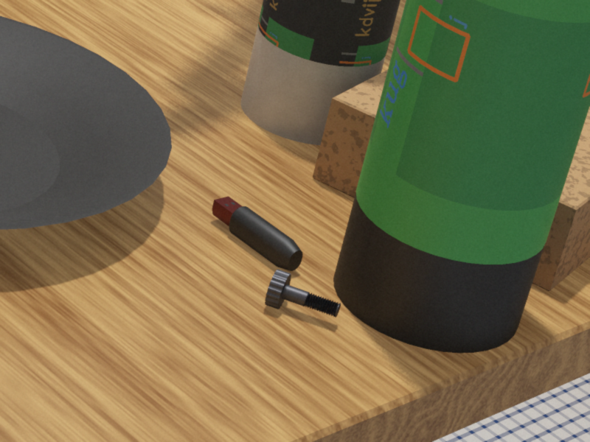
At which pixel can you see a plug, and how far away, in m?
[258, 233], 0.740 m

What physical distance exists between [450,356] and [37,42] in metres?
0.246

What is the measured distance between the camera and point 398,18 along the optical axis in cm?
100.3

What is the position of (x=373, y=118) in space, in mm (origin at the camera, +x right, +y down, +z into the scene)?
(33, -43, 788)

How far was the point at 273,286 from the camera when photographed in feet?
2.311

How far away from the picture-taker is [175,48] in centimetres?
90.4

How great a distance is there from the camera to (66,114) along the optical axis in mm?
797

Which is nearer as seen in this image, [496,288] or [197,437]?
[197,437]

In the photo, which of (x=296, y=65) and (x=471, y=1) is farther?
(x=296, y=65)

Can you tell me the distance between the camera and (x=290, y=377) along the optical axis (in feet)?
2.206

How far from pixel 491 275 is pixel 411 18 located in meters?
0.101

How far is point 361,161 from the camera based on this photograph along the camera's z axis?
0.798m

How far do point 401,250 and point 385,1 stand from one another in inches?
6.44

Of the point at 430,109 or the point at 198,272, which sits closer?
the point at 430,109

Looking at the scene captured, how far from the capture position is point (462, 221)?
0.683 metres

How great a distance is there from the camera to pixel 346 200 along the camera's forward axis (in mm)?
804

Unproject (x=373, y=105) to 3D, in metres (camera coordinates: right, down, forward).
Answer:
(0.033, -0.049, 0.796)

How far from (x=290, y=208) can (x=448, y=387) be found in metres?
0.127
